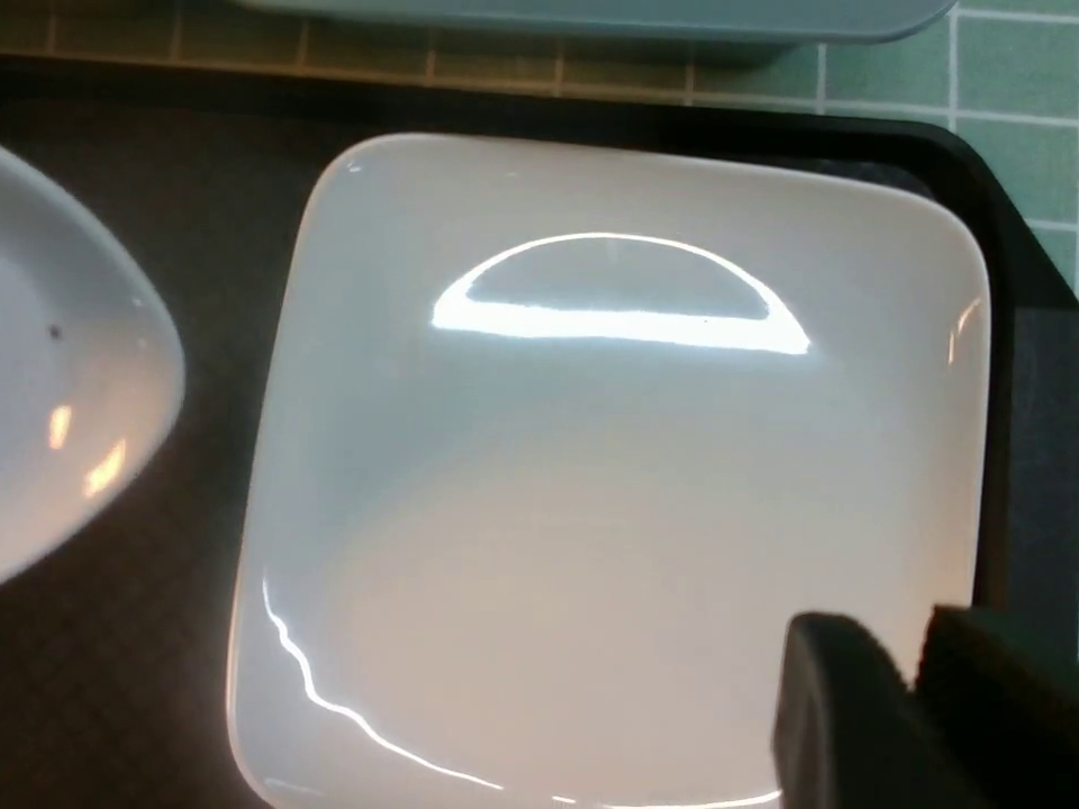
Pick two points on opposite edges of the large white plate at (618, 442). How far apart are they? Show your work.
Actual size ~ 24.1 cm
Opposite edges: (255, 463), (975, 522)
Size in the image = sqrt((975 - 255)**2 + (522 - 463)**2) = 722 px
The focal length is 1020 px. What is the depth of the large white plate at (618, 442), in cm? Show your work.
Depth = focal length * actual size / size in the image = 1020 * 24.1 / 722 = 34.0 cm
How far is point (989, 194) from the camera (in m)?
0.353
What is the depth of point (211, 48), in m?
0.378
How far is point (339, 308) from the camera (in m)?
0.355
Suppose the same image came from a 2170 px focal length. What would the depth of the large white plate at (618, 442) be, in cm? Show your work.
Depth = focal length * actual size / size in the image = 2170 * 24.1 / 722 = 72.4 cm
